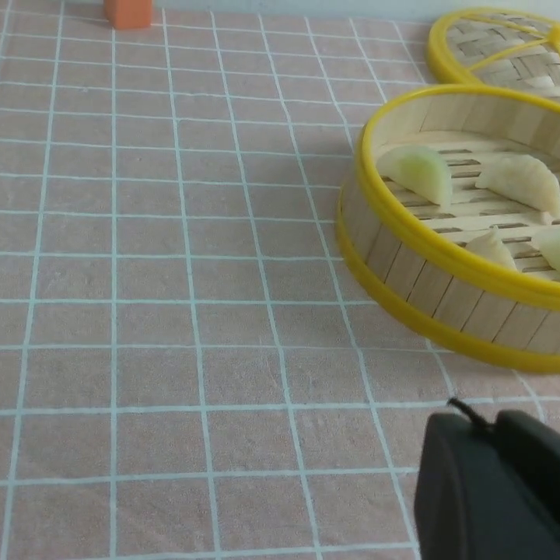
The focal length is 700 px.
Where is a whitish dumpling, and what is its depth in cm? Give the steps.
Location: (517, 177)
Edges: (517, 201), (535, 158)
Size in the image = sqrt((535 - 517)^2 + (201 - 158)^2) = 47 px
True size ≈ 3.1 cm
Distance = focal length * true size / size in the image = 700 * 3.1 / 47 = 46.2 cm
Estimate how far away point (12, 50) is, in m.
0.615
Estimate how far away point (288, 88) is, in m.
0.625
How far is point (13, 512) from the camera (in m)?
0.327
